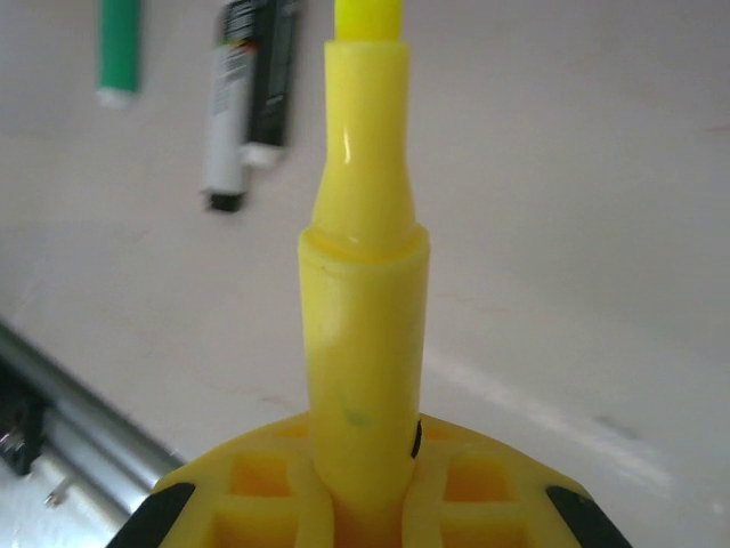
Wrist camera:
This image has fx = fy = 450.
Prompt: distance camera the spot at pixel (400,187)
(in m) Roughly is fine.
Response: 0.05 metres.

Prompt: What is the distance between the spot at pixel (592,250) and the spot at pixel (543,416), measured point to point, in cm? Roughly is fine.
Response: The distance is about 6 centimetres.

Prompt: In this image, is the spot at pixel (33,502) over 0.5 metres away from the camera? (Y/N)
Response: N

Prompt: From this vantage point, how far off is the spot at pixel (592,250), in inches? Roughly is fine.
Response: Its depth is about 5 inches.

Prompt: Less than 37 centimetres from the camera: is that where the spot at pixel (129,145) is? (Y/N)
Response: Y

